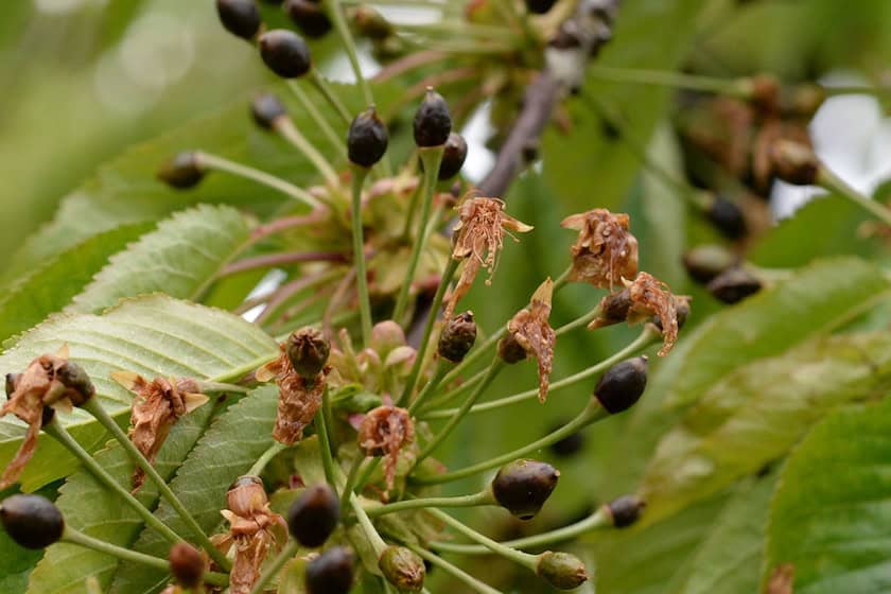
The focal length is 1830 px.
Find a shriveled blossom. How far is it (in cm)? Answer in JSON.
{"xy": [41, 401], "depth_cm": 21.3}
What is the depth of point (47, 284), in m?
0.270
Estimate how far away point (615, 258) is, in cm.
23.4
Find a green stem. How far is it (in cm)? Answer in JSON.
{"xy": [559, 384], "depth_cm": 23.4}
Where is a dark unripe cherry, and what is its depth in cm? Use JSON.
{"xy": [31, 520], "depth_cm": 20.8}
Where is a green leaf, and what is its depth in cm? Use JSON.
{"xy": [101, 355], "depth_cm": 23.4}
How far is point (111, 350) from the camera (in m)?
0.236
